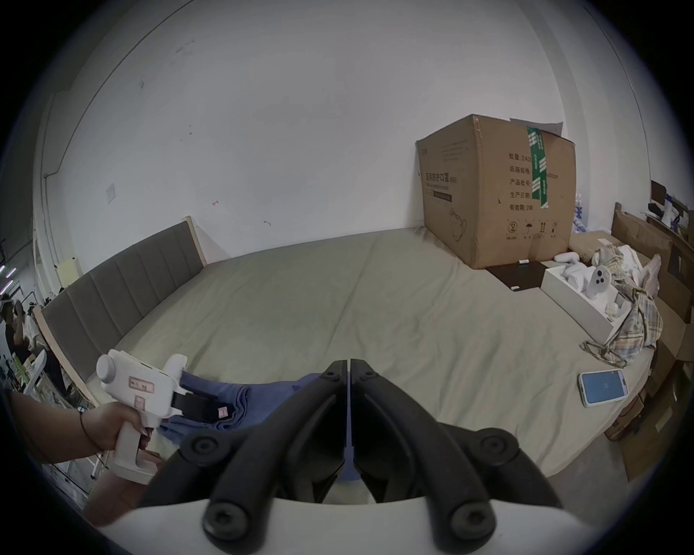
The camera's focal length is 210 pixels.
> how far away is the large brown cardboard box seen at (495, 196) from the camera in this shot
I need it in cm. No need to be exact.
49 cm
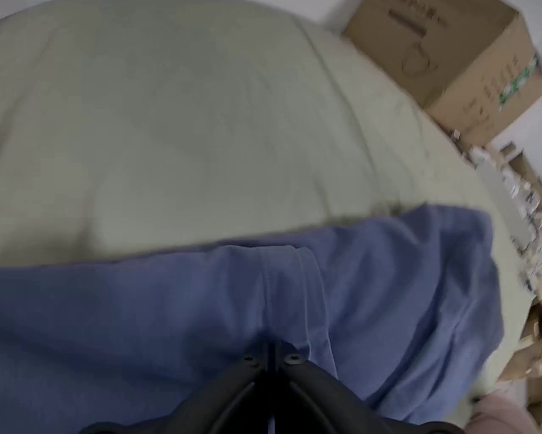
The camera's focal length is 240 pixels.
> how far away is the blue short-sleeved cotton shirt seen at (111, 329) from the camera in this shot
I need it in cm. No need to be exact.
8 cm
